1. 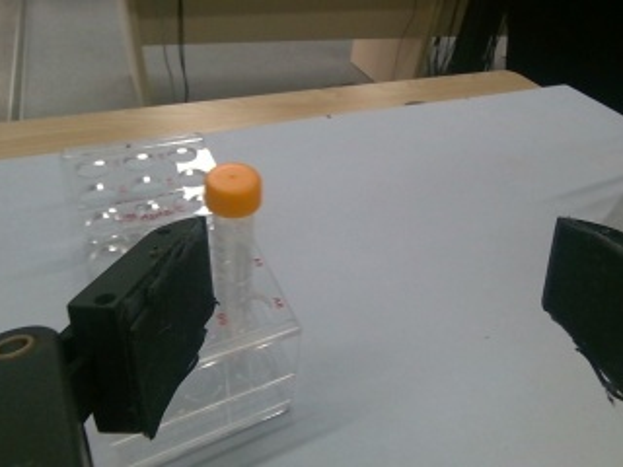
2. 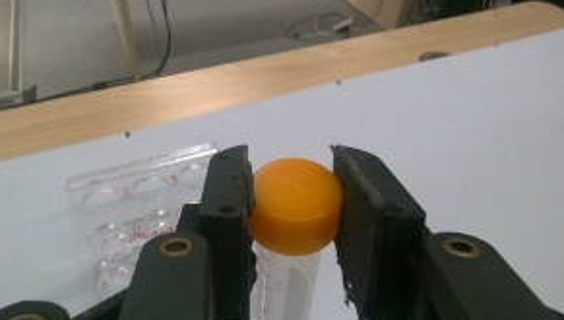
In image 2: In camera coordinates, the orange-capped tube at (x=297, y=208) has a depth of 96 millimetres.
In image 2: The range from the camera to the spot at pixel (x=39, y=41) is 1780 millimetres.
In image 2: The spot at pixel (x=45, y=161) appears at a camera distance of 308 millimetres.
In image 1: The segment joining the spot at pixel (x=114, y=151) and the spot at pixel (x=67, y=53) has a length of 2252 millimetres.
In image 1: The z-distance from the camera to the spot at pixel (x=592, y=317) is 82 millimetres.
